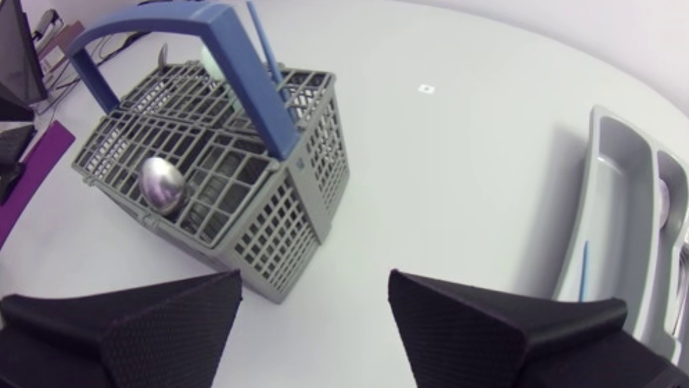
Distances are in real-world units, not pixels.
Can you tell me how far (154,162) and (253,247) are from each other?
0.08 m

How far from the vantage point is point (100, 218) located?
0.33 m

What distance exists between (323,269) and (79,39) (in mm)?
283

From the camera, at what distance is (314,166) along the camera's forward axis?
21.2 centimetres

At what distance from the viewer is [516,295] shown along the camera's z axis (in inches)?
2.68

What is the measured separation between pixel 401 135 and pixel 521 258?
6.98 inches

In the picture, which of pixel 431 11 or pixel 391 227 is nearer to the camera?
pixel 391 227

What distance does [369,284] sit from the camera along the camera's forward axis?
0.813 ft

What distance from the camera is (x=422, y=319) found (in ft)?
0.28

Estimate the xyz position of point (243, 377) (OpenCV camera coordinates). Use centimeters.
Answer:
(-7.9, 14.9, 21.4)

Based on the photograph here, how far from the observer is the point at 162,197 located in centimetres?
15.6

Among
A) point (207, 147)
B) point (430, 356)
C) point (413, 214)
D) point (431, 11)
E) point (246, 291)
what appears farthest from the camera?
point (431, 11)

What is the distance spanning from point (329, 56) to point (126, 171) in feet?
1.12

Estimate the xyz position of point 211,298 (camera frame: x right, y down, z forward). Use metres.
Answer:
(-0.037, 0.030, 0.080)

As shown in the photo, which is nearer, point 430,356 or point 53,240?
point 430,356

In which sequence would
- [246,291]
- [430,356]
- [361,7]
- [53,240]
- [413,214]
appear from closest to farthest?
[430,356] < [246,291] < [413,214] < [53,240] < [361,7]

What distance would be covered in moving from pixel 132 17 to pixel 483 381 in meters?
0.20

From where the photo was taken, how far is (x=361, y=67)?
41.3cm

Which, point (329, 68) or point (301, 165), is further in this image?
point (329, 68)

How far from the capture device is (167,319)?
0.06m

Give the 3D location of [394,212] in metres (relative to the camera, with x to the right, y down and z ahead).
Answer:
(0.045, 0.017, 0.282)

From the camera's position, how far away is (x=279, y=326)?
0.24 metres

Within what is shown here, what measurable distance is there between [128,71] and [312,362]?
73.7cm
